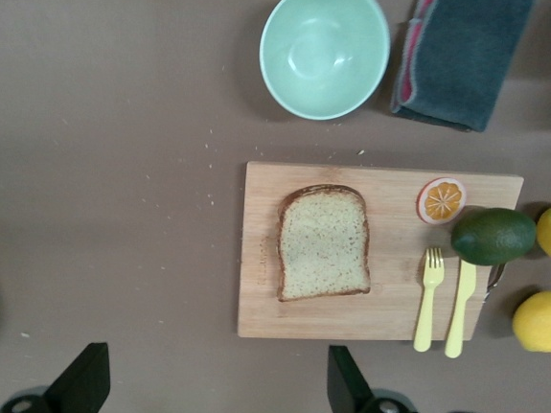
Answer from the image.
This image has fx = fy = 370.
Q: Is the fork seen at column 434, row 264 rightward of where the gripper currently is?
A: Yes.
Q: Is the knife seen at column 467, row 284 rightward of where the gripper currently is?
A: Yes.
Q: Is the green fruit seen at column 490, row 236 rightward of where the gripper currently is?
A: Yes.
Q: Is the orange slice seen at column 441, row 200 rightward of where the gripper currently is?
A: Yes.
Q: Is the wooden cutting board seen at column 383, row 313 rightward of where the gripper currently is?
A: Yes.
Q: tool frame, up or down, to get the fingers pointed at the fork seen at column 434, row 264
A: To aim directly at the fork seen at column 434, row 264, the end effector must shift, in its own frame, down.
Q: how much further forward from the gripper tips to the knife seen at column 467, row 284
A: The knife seen at column 467, row 284 is 307 mm ahead.
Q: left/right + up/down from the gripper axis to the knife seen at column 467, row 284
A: To center the knife seen at column 467, row 284 on the tool axis, the gripper moves 301 mm to the right and 61 mm down.
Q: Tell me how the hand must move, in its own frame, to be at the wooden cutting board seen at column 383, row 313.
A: Move the gripper 198 mm to the right, 106 mm down and 321 mm forward.
